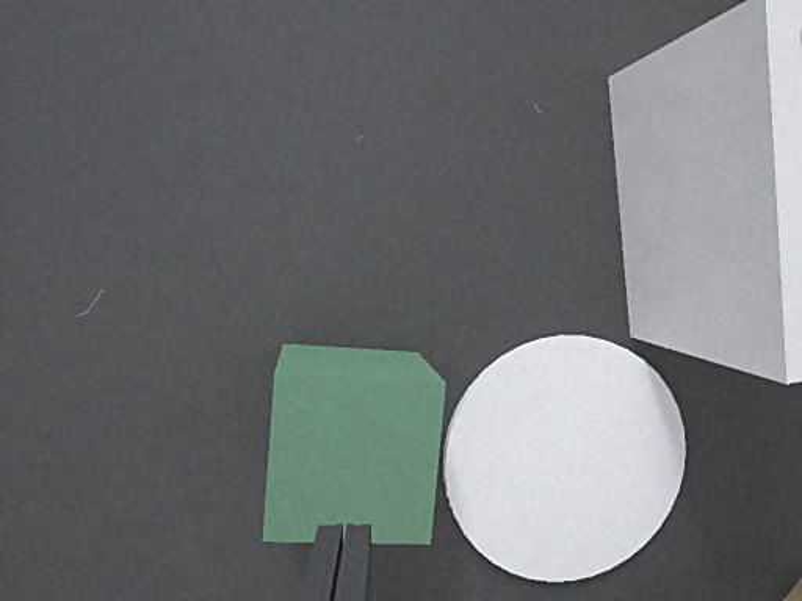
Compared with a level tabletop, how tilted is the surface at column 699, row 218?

90 deg

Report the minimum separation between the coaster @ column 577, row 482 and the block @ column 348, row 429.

0.012 m

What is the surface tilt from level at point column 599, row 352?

0 deg

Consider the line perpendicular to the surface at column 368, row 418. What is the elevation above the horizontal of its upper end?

90 deg

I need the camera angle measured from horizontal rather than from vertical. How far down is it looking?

80 deg

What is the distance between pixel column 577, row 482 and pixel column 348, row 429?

0.098 m

